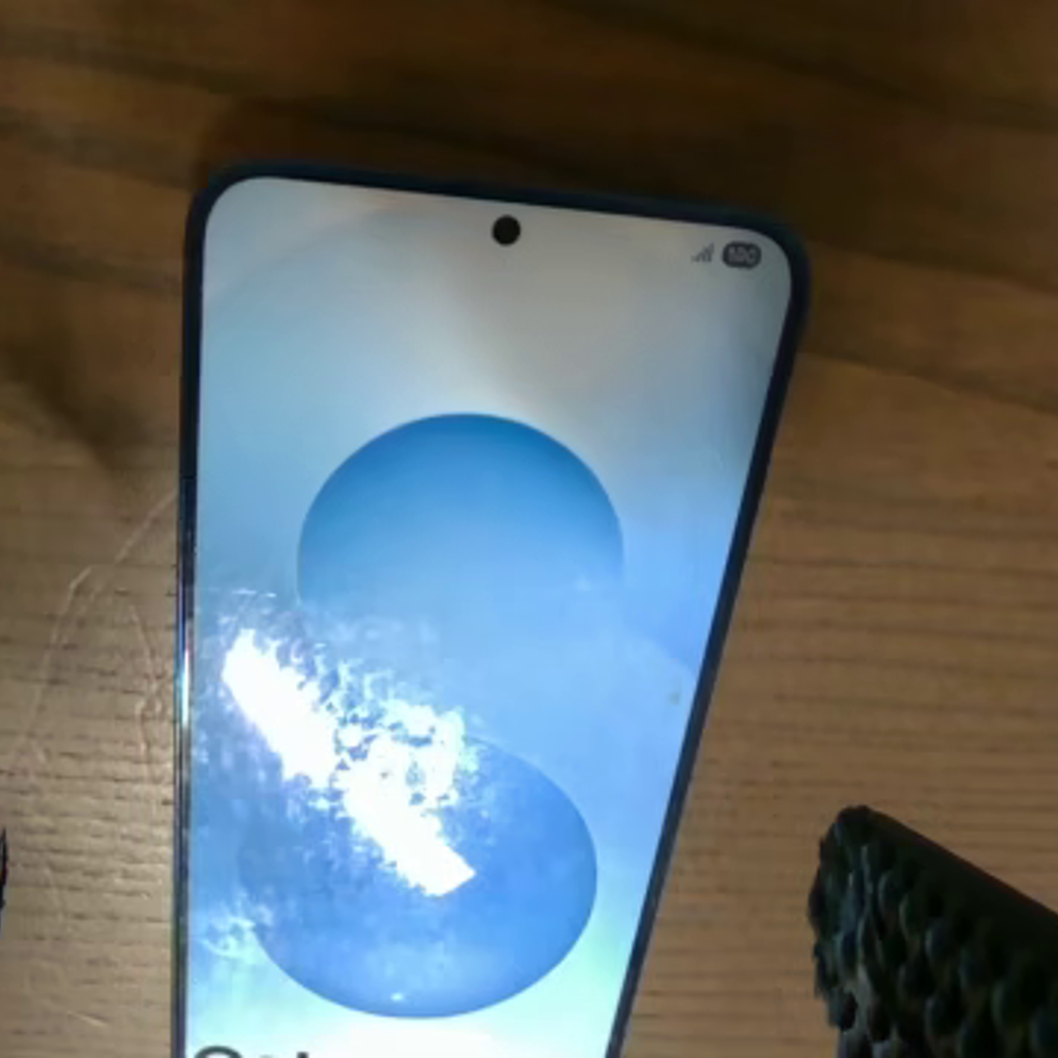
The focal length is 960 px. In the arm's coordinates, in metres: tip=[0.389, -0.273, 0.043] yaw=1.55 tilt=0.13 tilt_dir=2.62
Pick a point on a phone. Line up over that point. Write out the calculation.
Phone: at (486, 371)
Going straight down, the gripper lands at: (378, 677)
Error right in the picture ≈ 0.012 m
Error up in the picture ≈ 0.043 m
Picture right, in the arm's axes = (cos(yaw), sin(yaw)) = (cos(1.55), sin(1.55)) = (0.021, 1.000)
Picture up, in the arm's axes = (-sin(yaw), cos(yaw)) = (-1.000, 0.021)
Move = error right × picture right + error up × picture up = 0.012 × (0.021, 1.000) + 0.043 × (-1.000, 0.021) = (-0.043, 0.013) m
Goal = tip + move = (0.389, -0.273) + (-0.043, 0.013) = (0.346, -0.260) m
Length of the move = √((-0.043)² + 0.013²) = 0.045 m
Lined up before moving (within 0.02 m)? 0.045 ≥ 0.02, so no
